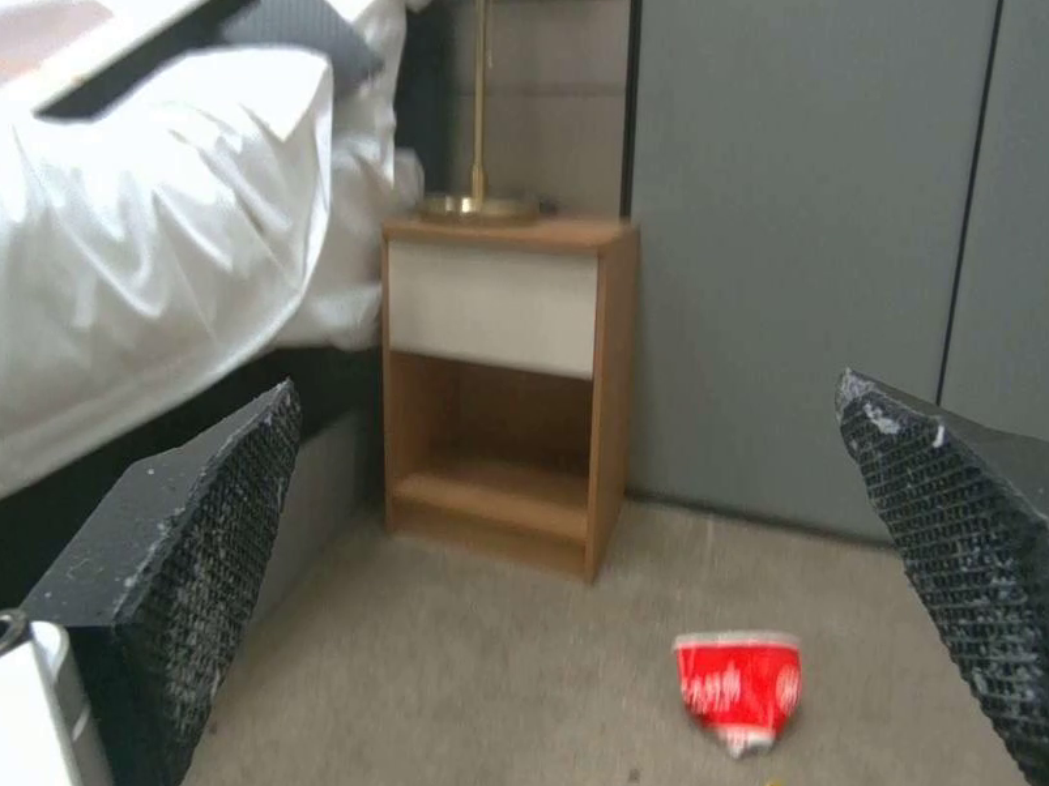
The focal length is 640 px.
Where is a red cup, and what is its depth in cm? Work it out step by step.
Pixel: (740, 690)
Opposite edges: (682, 697), (801, 690)
Size in pixels = √((801 − 682)² + (697 − 690)²) = 119 px
True size ≈ 15.4 cm
Depth = focal length × true size ÷ size in pixels = 640 × 15.4 ÷ 119 = 82.8 cm
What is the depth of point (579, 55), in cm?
112.7
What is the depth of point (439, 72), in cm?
115.4
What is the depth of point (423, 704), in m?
0.839
